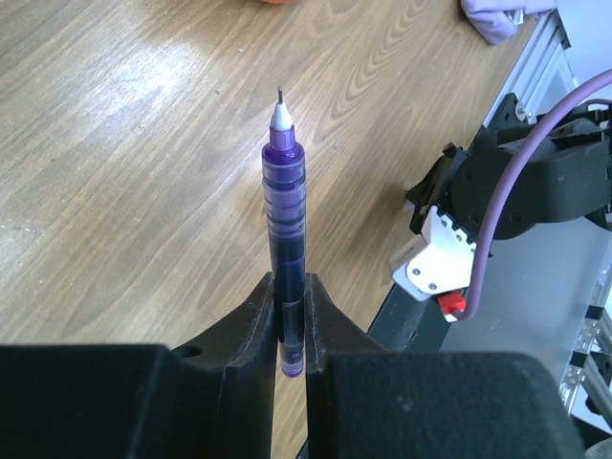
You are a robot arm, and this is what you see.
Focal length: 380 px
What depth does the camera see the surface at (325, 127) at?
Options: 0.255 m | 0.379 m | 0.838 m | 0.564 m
0.379 m
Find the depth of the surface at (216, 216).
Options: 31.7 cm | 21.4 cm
31.7 cm
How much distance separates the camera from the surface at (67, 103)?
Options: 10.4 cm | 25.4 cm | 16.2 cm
25.4 cm
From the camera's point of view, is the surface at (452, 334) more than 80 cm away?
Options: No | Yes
No
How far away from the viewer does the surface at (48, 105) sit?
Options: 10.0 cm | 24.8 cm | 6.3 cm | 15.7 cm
24.8 cm
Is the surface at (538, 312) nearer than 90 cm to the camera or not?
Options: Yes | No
Yes
